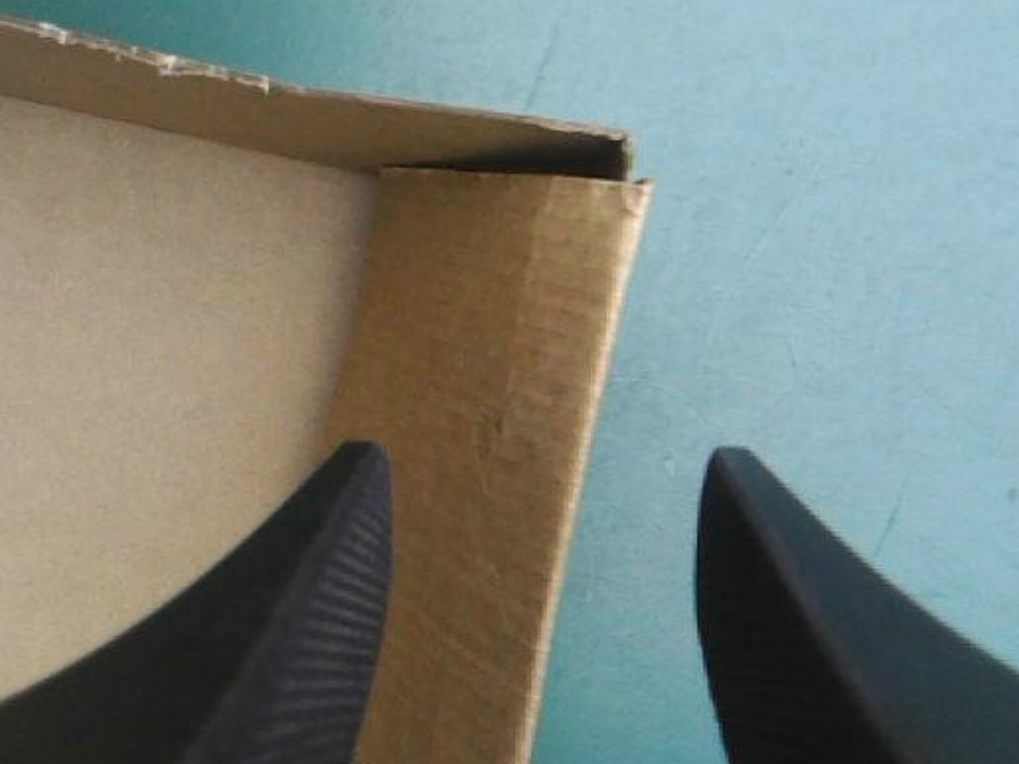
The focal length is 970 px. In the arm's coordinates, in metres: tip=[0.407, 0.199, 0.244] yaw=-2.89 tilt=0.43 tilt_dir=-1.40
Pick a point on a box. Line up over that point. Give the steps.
Box: pixel (498, 342)
Where the gripper would land: (526, 447)
Error right in the picture ~ -0.005 m
Error up in the picture ~ 0.019 m
Picture right, in the arm's axes = (cos(yaw), sin(yaw)) = (cos(-2.89), sin(-2.89)) = (-0.969, -0.249)
Picture up, in the arm's axes = (-sin(yaw), cos(yaw)) = (0.249, -0.969)
Move = error right * picture right + error up * picture up = -0.005 * (-0.969, -0.249) + 0.019 * (0.249, -0.969) = (0.010, -0.017) m
New position = tip + move = (0.407, 0.199) + (0.010, -0.017) = (0.417, 0.182) m
Length of the move = sqrt(0.010**2 + (-0.017)**2) = 0.01972 m
Lined up before moving (within 0.02 m)? 0.01972 < 0.02, so yes
